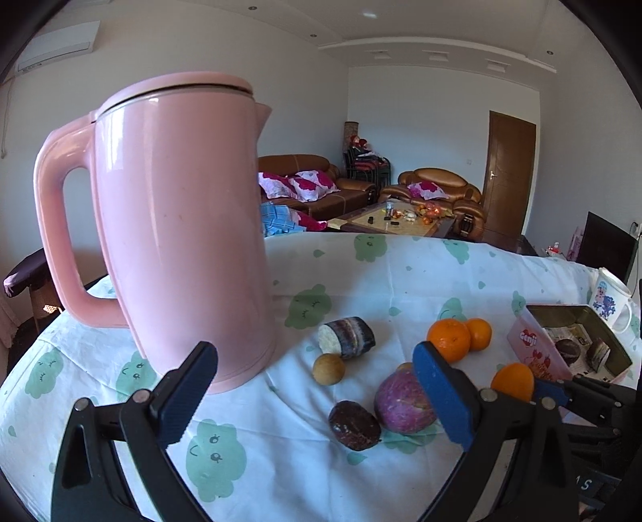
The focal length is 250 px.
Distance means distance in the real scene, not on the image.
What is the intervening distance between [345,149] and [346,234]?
4.495 m

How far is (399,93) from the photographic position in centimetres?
330.1

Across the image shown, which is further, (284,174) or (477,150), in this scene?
(477,150)

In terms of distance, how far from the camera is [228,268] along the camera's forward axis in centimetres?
15.9

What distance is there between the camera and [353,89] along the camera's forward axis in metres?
3.686

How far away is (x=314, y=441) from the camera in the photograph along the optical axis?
145 millimetres

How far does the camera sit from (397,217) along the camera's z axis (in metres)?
1.828

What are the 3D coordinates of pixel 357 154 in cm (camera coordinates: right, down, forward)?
(75.2, -205.1, 381.0)

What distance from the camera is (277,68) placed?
238.0 cm

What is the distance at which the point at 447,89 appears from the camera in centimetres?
283.3

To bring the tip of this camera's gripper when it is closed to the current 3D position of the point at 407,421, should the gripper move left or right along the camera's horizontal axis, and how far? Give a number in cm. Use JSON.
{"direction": "right", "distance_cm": 6.0}

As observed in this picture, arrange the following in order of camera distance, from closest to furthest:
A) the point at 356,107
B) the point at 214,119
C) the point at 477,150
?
the point at 214,119 → the point at 477,150 → the point at 356,107

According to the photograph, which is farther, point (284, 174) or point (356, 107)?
point (356, 107)

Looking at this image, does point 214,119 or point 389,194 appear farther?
point 389,194

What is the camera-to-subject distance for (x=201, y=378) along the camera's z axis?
0.088 meters

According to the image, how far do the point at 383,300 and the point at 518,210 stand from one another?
4543mm

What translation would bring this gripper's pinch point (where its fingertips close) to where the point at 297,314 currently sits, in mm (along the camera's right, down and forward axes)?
(-18, 10, 140)

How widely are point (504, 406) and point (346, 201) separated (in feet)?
9.230

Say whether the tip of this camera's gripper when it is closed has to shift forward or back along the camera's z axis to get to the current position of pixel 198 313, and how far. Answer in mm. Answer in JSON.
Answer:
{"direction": "forward", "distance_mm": 22}

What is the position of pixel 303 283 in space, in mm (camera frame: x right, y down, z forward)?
(-12, 11, 291)

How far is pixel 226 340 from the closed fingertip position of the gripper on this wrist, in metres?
0.078

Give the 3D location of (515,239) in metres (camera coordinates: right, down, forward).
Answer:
(3.543, -0.626, 3.216)

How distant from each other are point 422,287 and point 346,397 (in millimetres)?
177

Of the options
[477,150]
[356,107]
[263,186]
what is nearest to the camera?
[263,186]

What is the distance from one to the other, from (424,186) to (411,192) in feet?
0.822

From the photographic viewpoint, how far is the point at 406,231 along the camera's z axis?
5.051 feet

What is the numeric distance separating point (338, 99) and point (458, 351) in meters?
4.701
